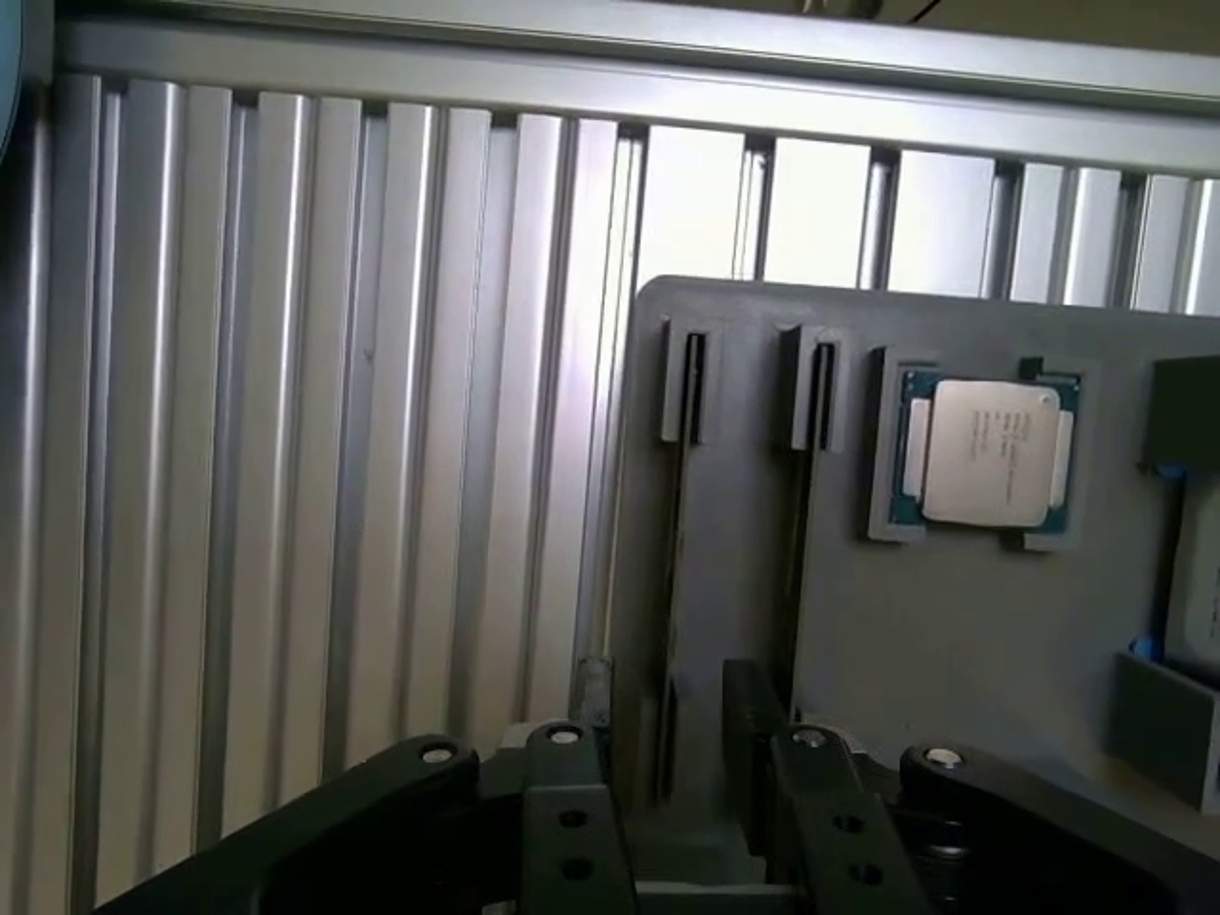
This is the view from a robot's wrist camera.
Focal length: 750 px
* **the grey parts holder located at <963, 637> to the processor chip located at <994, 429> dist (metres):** 0.067
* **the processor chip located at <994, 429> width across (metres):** 0.038
